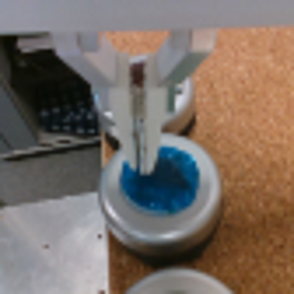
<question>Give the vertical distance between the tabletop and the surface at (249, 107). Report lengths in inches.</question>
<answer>About 0.0in.</answer>
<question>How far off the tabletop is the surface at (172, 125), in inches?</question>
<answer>About 1.0in.</answer>
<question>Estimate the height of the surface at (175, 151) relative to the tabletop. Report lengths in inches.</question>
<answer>About 1.7in.</answer>
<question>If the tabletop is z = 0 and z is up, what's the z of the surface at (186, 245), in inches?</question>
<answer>About 1.0in.</answer>
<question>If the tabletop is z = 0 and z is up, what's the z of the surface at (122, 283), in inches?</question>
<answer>About 0.0in.</answer>
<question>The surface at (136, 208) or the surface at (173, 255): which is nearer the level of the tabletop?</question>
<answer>The surface at (173, 255).</answer>
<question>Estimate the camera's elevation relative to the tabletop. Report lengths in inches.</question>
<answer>About 8.2in.</answer>
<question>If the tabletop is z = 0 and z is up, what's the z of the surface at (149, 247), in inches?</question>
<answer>About 1.1in.</answer>
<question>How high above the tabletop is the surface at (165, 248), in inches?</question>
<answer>About 1.1in.</answer>
